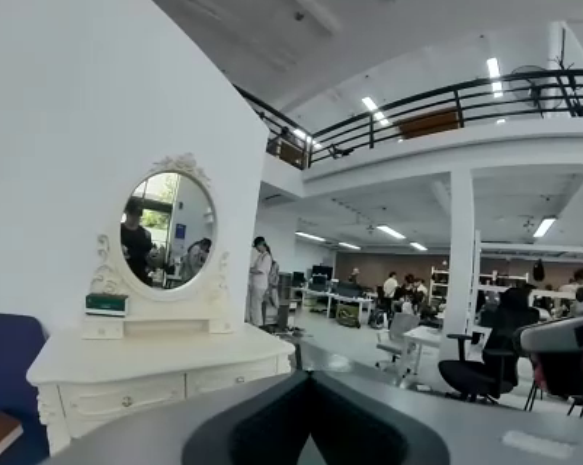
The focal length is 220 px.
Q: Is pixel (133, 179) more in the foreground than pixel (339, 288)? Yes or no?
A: Yes.
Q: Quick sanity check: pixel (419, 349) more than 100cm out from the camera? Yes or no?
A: Yes.
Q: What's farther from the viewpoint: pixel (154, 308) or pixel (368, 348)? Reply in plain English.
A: Probably pixel (368, 348).
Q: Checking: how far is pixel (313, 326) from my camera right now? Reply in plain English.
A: Roughly 450cm.
